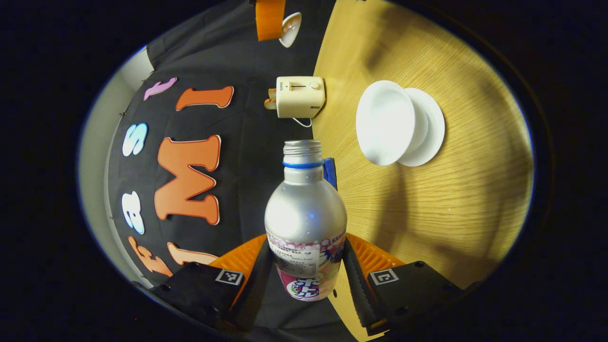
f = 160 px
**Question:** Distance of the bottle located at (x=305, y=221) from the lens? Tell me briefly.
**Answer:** In this image, the depth of the bottle located at (x=305, y=221) is roughly 8.6 centimetres.

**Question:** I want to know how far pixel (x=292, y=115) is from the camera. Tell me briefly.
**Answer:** The distance between the lens and pixel (x=292, y=115) is 48.1 centimetres.

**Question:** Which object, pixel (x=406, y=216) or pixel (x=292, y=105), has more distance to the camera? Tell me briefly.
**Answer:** Measured from the camera, the farther of pixel (x=406, y=216) and pixel (x=292, y=105) is pixel (x=292, y=105).

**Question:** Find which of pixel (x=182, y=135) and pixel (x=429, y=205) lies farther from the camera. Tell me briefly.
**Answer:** Of pixel (x=182, y=135) and pixel (x=429, y=205), the camera is farther from pixel (x=182, y=135).

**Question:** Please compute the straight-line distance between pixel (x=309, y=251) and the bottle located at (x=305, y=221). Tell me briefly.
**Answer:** Measured point to point, pixel (x=309, y=251) and the bottle located at (x=305, y=221) are 2.6 centimetres apart.

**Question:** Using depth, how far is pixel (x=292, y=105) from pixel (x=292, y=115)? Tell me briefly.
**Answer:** The straight-line distance between pixel (x=292, y=105) and pixel (x=292, y=115) is 9.1 centimetres.

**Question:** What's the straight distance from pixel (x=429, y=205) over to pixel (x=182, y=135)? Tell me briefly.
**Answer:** The distance of pixel (x=429, y=205) from pixel (x=182, y=135) is about 72.3 centimetres.

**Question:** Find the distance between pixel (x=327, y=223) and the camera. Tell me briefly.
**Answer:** From the lens, pixel (x=327, y=223) is about 8.8 centimetres away.

